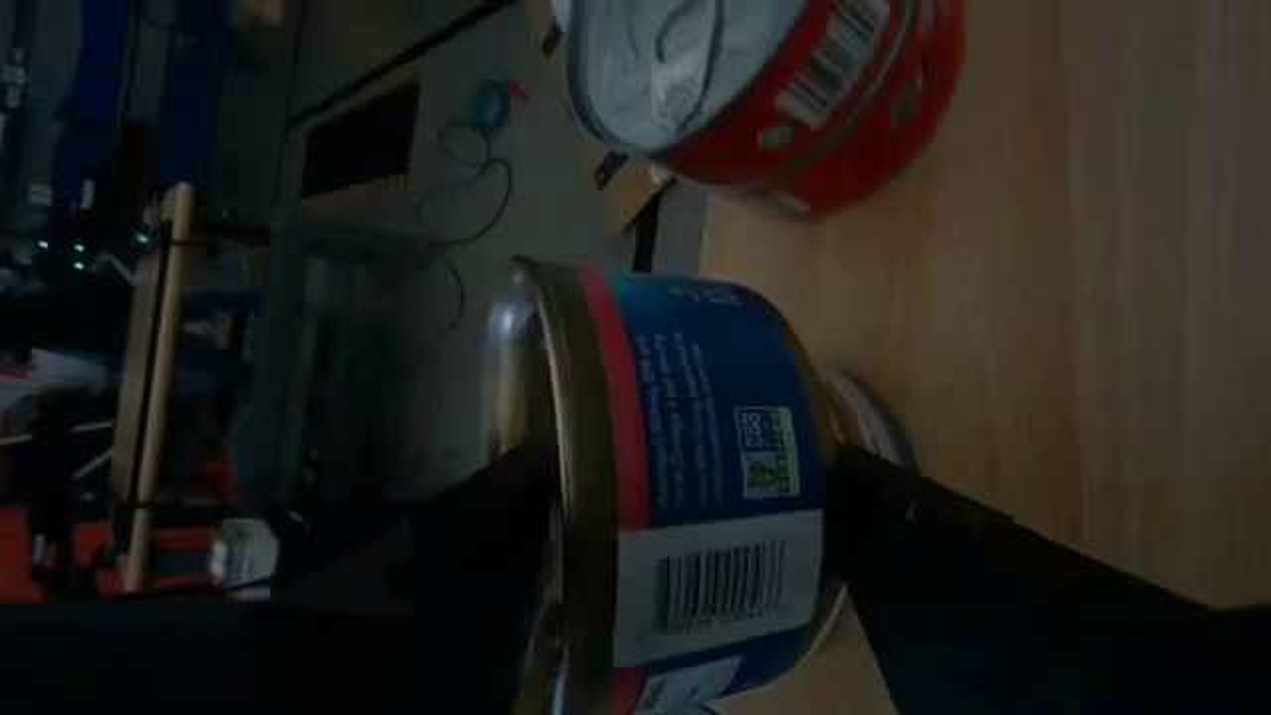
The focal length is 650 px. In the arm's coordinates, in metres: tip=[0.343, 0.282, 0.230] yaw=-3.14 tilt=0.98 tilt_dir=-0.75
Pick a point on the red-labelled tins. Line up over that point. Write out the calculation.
Red-labelled tins: pixel (765, 90)
Spot straight below the gripper: (912, 493)
Error right in the image ≈ 0.007 m, after correcting for the viewing angle (in raw pixels, the point is left of the landing spot)
Error up in the image ≈ 0.081 m
Image right, in the arm's axes = (cos(yaw), sin(yaw)) = (cos(-3.14), sin(-3.14)) = (-1.000, -0.002)
Image up, in the arm's axes = (-sin(yaw), cos(yaw)) = (0.002, -1.000)
Move = error right · image right + error up · image up = 0.007 · (-1.000, -0.002) + 0.081 · (0.002, -1.000) = (-0.007, -0.081) m
Goal = tip + move = (0.343, 0.282) + (-0.007, -0.081) = (0.336, 0.201) m
Distance to move = √((-0.007)² + (-0.081)²) = 0.081 m
Already lined up (within 0.02 m)? 0.081 ≥ 0.02, so no
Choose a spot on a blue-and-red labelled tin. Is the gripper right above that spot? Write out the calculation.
Blue-and-red labelled tin: pixel (696, 426)
Spot straight below the gripper: (912, 493)
Error right in the image ≈ 0.017 m, after correcting for the viewing angle (in raw pixels, the point is left of the landing spot)
Error up in the image ≈ 0.004 m
Image right, in the arm's axes = (cos(yaw), sin(yaw)) = (cos(-3.14), sin(-3.14)) = (-1.000, -0.002)
Image up, in the arm's axes = (-sin(yaw), cos(yaw)) = (0.002, -1.000)
Move = error right · image right + error up · image up = 0.017 · (-1.000, -0.002) + 0.004 · (0.002, -1.000) = (-0.017, -0.004) m
Goal = tip + move = (0.343, 0.282) + (-0.017, -0.004) = (0.326, 0.278) m
Distance to move = √((-0.017)² + (-0.004)²) = 0.017 m
Lined up (within 0.02 m)? 0.017 < 0.02, so yes
